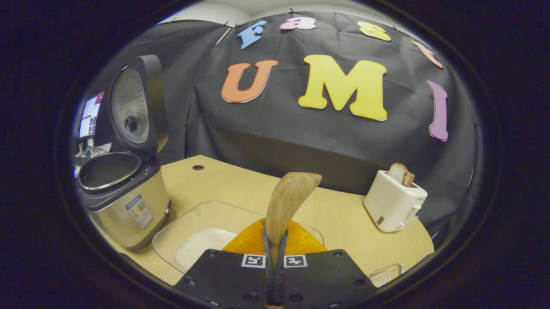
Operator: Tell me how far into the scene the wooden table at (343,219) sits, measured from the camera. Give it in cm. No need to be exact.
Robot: 35 cm
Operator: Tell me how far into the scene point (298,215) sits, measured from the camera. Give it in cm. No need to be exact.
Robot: 36 cm
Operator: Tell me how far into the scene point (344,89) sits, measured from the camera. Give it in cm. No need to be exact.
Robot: 40 cm
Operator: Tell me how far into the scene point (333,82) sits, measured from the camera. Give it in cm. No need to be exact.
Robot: 42 cm
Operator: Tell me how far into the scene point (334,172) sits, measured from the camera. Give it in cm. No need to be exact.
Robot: 52 cm
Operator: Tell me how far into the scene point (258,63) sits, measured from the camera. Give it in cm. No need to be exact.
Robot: 54 cm
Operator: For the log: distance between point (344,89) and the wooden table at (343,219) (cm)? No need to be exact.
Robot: 50 cm
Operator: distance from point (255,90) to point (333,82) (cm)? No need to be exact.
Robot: 36 cm
